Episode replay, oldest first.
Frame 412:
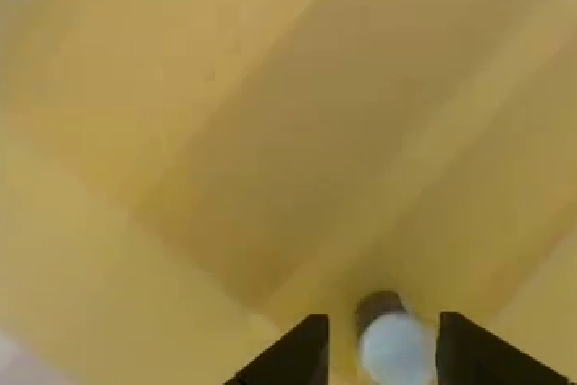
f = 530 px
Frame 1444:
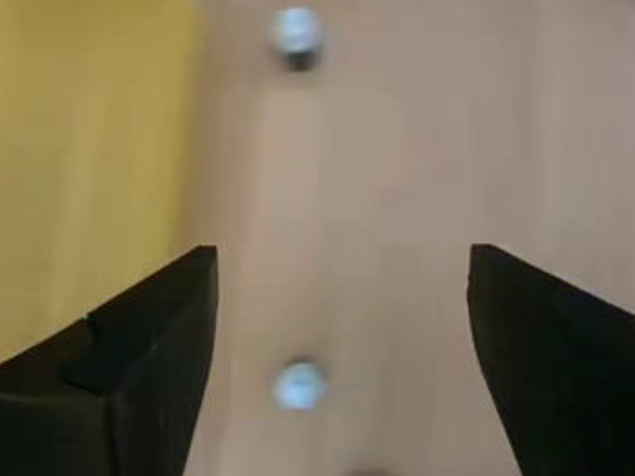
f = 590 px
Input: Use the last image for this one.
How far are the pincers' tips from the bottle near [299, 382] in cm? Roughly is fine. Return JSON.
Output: {"estimate_cm": 18}
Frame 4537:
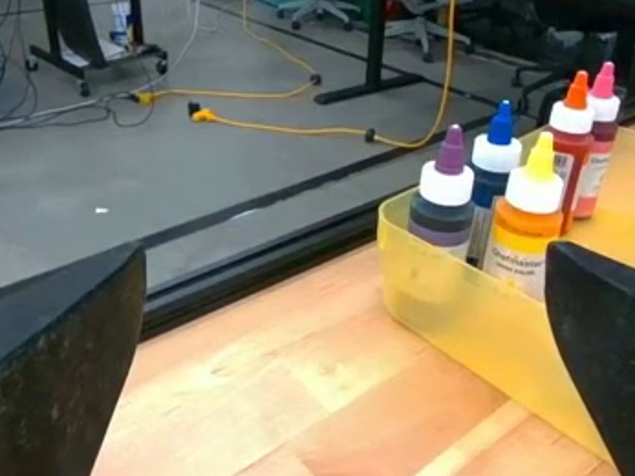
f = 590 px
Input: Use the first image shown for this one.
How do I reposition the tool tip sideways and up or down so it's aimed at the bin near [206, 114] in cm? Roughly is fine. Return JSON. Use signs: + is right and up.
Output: {"right_cm": -4, "up_cm": 4}
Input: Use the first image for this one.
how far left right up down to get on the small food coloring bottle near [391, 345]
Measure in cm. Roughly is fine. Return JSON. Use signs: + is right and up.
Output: {"right_cm": 1, "up_cm": -1}
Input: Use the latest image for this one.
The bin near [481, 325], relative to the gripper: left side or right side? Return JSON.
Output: {"estimate": "right"}
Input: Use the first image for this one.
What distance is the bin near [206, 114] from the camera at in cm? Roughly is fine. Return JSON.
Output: {"estimate_cm": 15}
